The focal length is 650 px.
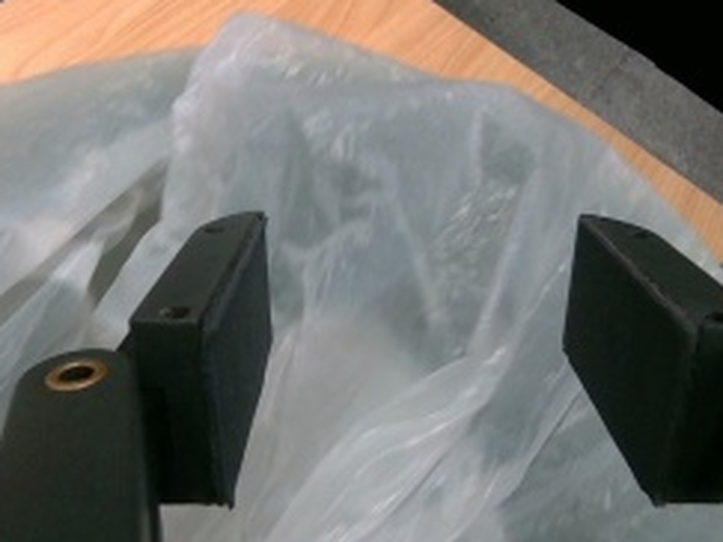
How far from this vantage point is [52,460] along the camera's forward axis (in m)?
0.063

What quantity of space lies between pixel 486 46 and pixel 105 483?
1.495 feet

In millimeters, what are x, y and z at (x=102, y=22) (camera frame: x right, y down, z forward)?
(-158, -152, 401)

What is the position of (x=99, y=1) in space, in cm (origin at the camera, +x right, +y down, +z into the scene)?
(-16.3, -16.8, 40.9)

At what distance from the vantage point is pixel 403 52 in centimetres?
44.4

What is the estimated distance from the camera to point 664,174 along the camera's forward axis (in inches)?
17.16

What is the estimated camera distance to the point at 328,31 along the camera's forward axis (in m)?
0.438

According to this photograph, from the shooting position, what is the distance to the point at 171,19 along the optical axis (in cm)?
41.4

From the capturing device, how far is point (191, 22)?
417 mm

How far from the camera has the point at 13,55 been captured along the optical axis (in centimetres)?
37.6

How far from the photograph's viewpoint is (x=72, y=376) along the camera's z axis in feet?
0.253

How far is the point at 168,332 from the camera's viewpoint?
0.076 meters

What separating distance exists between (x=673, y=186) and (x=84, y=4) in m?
0.398

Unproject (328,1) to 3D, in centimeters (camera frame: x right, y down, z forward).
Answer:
(-2.2, -18.7, 45.3)
